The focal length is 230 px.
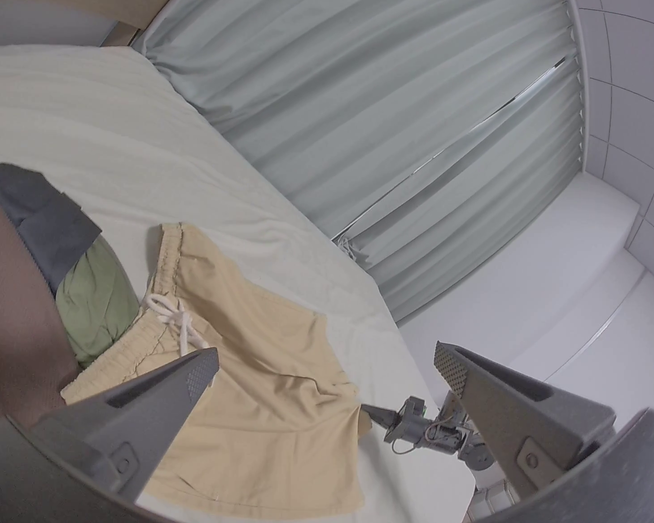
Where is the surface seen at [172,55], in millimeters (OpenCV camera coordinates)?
(-617, -793, 588)

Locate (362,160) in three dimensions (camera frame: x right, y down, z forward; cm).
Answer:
(18.8, -52.2, 113.5)

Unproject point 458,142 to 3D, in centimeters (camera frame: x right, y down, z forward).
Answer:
(80.0, -69.7, 118.1)

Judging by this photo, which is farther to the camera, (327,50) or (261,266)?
(327,50)

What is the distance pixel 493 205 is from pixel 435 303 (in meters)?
1.07

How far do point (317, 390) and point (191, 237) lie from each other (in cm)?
30.5

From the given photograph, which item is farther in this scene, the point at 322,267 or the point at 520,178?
the point at 520,178

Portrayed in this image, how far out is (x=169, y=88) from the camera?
2.081 feet

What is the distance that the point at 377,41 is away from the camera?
2.464ft

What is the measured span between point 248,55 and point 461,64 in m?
1.07

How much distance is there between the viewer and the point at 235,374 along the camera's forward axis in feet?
0.90

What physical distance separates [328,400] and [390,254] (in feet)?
4.55

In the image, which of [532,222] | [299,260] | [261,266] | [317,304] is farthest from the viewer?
[532,222]

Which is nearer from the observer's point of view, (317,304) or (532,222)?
(317,304)

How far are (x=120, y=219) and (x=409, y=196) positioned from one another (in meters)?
1.39

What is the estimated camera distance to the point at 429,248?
174.4 centimetres

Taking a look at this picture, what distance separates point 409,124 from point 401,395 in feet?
4.03

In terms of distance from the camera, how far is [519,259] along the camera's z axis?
1850mm

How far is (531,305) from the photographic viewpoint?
1.67 m

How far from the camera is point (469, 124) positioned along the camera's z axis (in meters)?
1.10

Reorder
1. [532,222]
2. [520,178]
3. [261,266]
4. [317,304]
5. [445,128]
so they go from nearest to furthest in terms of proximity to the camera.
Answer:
1. [261,266]
2. [317,304]
3. [445,128]
4. [520,178]
5. [532,222]

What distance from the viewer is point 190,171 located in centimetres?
49.8

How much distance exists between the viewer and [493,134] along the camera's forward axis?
1169mm
